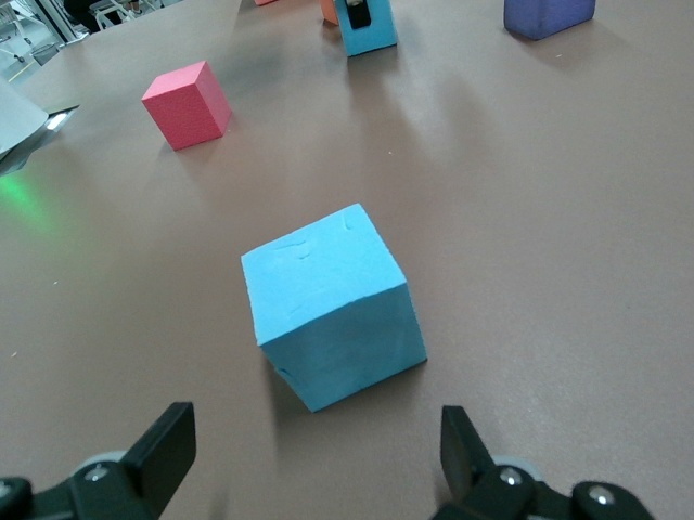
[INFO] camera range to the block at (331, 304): 6.6 inches.
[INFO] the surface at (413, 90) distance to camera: 15.7 inches.
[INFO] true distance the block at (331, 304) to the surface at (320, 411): 2.7 inches.
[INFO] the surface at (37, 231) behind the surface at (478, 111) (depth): 2.9 inches.
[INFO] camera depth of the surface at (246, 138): 16.9 inches.
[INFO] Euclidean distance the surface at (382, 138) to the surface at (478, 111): 3.2 inches.
